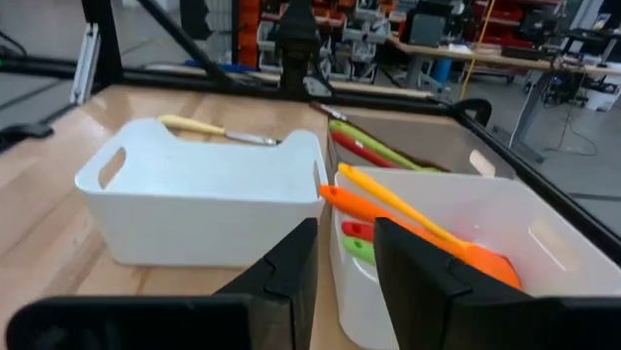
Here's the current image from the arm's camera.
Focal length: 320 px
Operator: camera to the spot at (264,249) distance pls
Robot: 27.6 cm
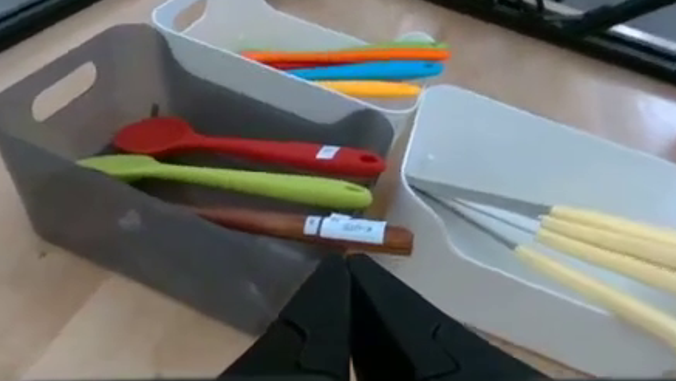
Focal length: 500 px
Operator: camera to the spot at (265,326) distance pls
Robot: 26.1 cm
